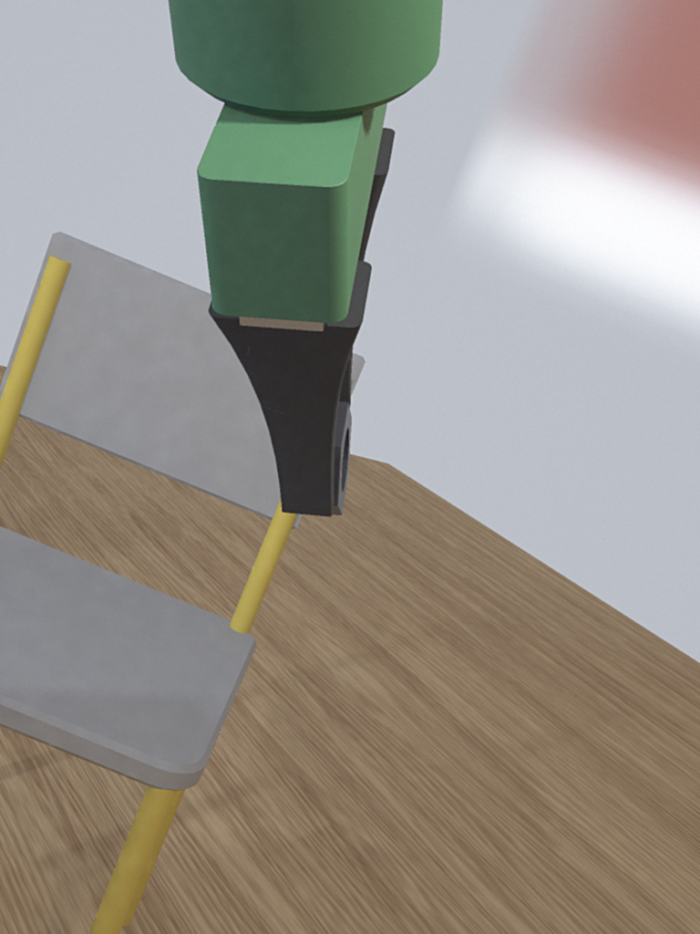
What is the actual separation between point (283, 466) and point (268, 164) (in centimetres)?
10.5

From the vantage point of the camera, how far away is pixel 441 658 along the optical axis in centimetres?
302.4

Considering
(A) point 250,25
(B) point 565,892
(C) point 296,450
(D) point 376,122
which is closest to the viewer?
(A) point 250,25

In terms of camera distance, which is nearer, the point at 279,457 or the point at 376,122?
the point at 376,122

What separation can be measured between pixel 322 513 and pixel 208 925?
1.38 m

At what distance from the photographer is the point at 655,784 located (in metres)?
2.74

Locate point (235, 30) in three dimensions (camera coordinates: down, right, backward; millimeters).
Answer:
(-84, -22, -198)

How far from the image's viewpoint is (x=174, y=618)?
1.30m

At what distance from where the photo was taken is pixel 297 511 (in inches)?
11.86

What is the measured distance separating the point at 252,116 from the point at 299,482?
0.11 meters

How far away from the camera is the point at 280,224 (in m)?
0.20

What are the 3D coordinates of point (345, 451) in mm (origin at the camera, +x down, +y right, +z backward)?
(-5, -1, -329)

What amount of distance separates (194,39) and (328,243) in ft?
0.16

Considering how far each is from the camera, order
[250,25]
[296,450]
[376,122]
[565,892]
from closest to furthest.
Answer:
[250,25]
[376,122]
[296,450]
[565,892]

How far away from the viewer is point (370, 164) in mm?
244

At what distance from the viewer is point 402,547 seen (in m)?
4.12

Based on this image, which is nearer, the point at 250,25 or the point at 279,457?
the point at 250,25

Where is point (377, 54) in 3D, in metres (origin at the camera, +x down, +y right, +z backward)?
(-0.081, 0.005, -0.203)

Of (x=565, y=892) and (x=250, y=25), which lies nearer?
(x=250, y=25)

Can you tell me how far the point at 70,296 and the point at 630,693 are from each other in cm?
268.5

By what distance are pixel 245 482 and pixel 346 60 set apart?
44.70 inches

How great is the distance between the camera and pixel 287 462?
284 mm

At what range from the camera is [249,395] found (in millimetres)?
1304
